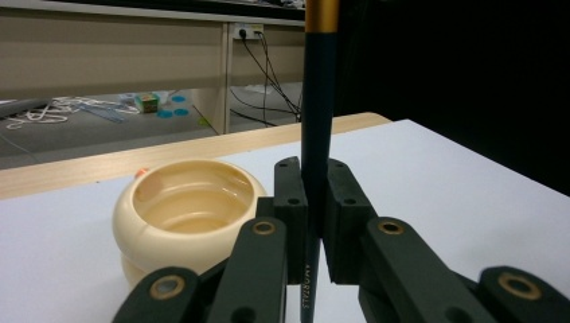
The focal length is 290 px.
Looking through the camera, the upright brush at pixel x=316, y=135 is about 87 mm away.
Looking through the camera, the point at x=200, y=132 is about 1835 mm away.
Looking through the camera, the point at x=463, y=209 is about 390 mm away.
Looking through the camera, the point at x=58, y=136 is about 1583 mm away.
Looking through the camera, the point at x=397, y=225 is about 71 mm away.
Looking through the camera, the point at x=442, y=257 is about 309 mm away.
